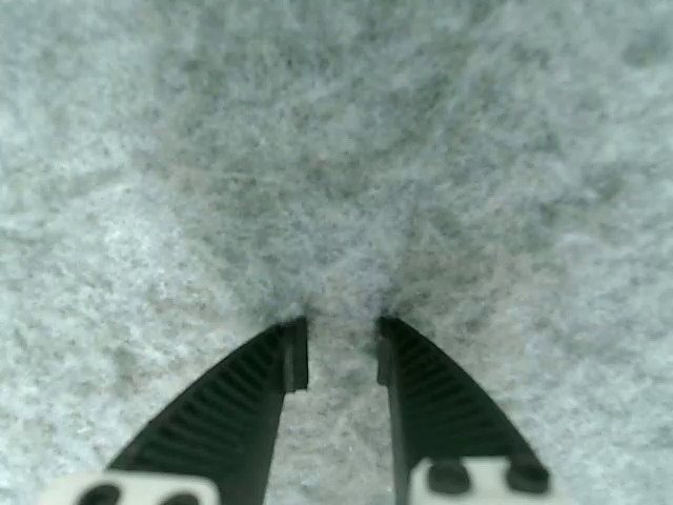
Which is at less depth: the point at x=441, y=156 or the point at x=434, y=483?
the point at x=434, y=483
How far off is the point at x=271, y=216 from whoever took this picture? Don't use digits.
thirteen centimetres
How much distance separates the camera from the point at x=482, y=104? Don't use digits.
eleven centimetres
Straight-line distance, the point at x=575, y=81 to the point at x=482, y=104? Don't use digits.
two centimetres
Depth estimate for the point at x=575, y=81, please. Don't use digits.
eleven centimetres
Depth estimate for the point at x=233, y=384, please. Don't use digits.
eleven centimetres
